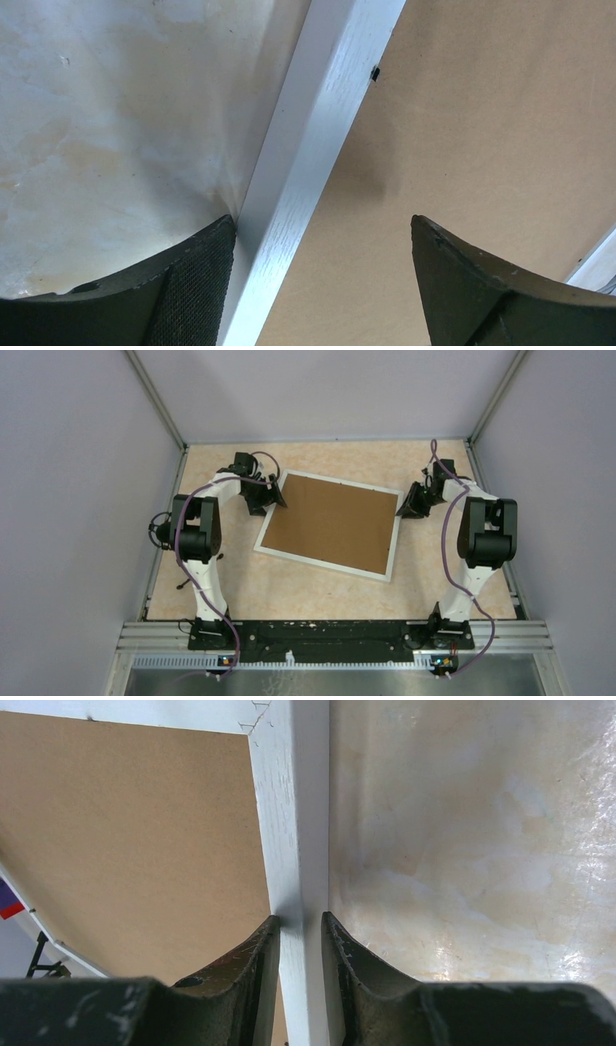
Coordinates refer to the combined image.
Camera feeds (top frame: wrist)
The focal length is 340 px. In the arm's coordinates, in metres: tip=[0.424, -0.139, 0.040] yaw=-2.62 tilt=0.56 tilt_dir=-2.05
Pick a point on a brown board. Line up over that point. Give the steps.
Brown board: pixel (497, 109)
Spot straight below the gripper: (314, 212)
Offset right in the picture: about 0.108 m
Offset up in the picture: about 0.031 m
Picture right, in the arm's axes = (cos(yaw), sin(yaw)) = (cos(-2.62), sin(-2.62)) = (-0.867, -0.498)
Picture up, in the arm's axes = (-sin(yaw), cos(yaw)) = (0.498, -0.867)
Move = offset right * picture right + offset up * picture up = 0.108 * (-0.867, -0.498) + 0.031 * (0.498, -0.867) = (-0.078, -0.081) m
New position = tip + move = (0.424, -0.139) + (-0.078, -0.081) = (0.346, -0.220) m
Length of the move = sqrt((-0.078)^2 + (-0.081)^2) = 0.112 m
Lined up before the move (within 0.02 m)? 0.112 >= 0.02, so no
